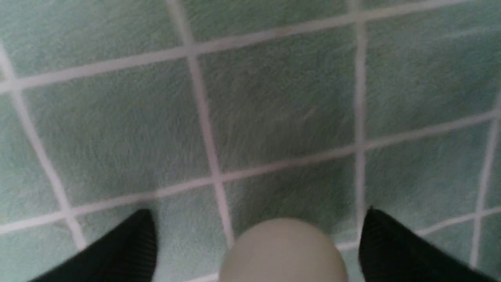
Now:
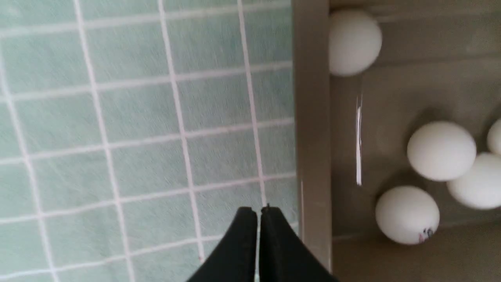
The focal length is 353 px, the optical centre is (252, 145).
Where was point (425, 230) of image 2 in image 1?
out of view
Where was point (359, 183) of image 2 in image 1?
out of view
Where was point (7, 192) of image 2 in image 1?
out of view
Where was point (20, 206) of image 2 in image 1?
out of view
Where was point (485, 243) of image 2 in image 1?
out of view
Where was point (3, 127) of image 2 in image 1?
out of view
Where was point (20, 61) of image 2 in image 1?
out of view
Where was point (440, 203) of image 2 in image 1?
out of view
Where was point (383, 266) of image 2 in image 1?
out of view
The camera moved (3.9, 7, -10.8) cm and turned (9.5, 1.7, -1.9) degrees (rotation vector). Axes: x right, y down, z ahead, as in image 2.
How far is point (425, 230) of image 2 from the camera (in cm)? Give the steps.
Same point in image 1: out of view, so can't triangulate
Depth ≈ 22.4 cm
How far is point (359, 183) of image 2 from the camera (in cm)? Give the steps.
Same point in image 1: out of view, so can't triangulate
Depth ≈ 24.5 cm
